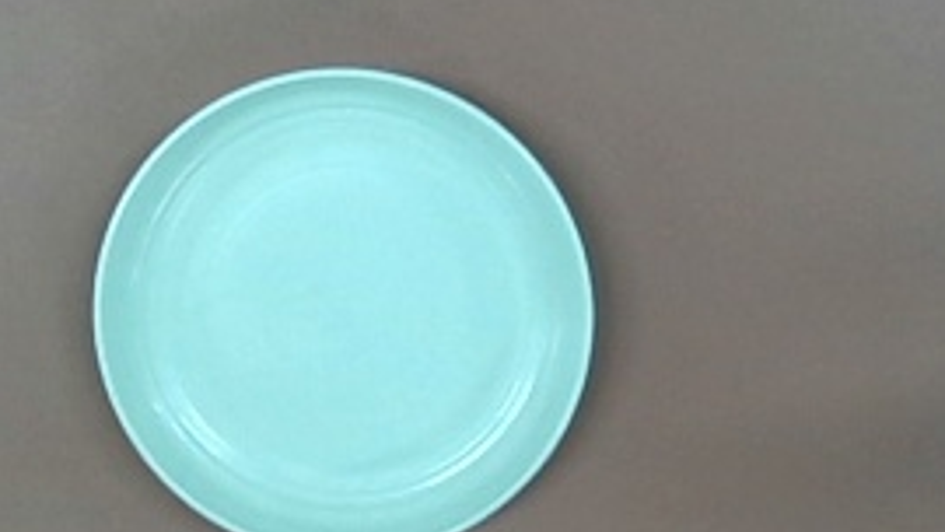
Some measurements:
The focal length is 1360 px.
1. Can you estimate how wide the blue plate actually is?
0.197 m.
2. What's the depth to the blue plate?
0.555 m.
